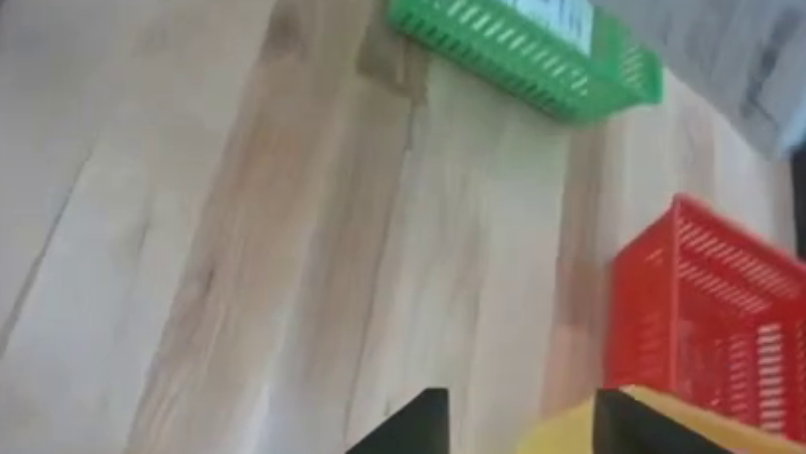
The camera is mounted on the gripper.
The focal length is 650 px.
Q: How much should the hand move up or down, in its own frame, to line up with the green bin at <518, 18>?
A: Up 0.073 m
